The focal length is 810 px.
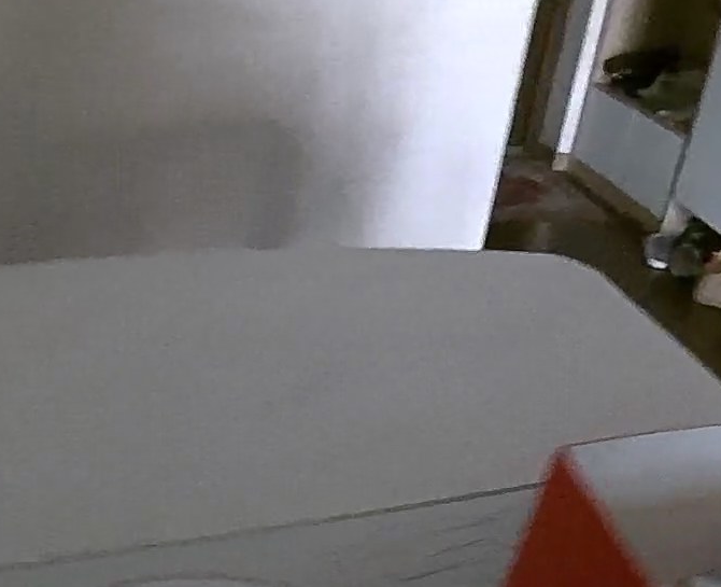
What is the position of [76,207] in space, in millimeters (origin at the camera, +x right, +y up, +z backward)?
(-440, 146, -1194)

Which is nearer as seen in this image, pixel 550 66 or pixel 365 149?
pixel 365 149

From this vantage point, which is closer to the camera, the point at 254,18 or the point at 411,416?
the point at 411,416

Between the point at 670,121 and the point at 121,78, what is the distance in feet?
6.61

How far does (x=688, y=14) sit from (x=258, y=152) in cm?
207.0

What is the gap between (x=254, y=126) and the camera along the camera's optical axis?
48.69 inches

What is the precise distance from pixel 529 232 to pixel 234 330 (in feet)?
7.00

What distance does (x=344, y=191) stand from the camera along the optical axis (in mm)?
1346

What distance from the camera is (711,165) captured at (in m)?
2.33

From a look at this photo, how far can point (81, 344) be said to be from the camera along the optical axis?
1.668 ft

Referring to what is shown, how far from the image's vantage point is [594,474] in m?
0.33

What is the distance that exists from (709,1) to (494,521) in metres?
2.67

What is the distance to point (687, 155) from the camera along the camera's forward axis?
7.969 feet

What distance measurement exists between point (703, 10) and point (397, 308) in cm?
251.2

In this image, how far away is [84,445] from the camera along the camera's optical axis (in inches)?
16.71

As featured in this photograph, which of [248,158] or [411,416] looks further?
[248,158]

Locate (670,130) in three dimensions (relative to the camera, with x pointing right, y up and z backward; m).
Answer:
(1.028, 0.580, -2.528)

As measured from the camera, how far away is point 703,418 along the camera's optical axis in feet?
1.71

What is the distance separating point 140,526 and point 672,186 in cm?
252.0

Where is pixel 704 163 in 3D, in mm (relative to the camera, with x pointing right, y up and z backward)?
(1077, 448, -2365)

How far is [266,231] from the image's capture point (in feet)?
4.37

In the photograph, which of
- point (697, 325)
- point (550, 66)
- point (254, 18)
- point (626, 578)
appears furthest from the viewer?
point (550, 66)

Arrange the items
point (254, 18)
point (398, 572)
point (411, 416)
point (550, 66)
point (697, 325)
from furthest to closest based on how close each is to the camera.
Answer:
point (550, 66)
point (697, 325)
point (254, 18)
point (411, 416)
point (398, 572)
